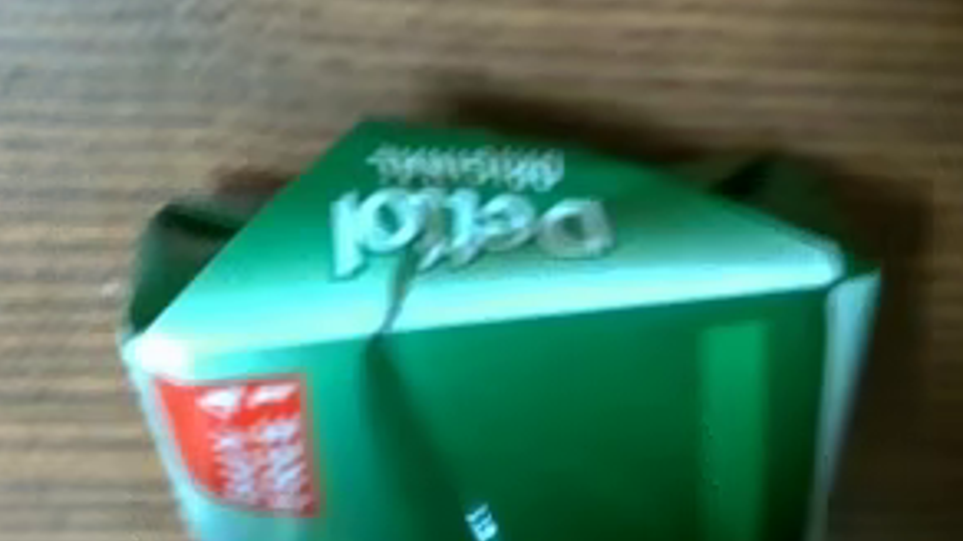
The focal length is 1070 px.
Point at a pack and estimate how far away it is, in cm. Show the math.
Location: (512, 440)
Edges: (169, 478), (829, 478)
Apparent size = 829 − 169 = 660 px
Real size ≈ 5.3 cm
Depth = focal length × real size ÷ apparent size = 1070 × 5.3 ÷ 660 = 8.6 cm
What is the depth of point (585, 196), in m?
0.082
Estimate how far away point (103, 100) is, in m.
0.095
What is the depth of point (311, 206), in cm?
7.9
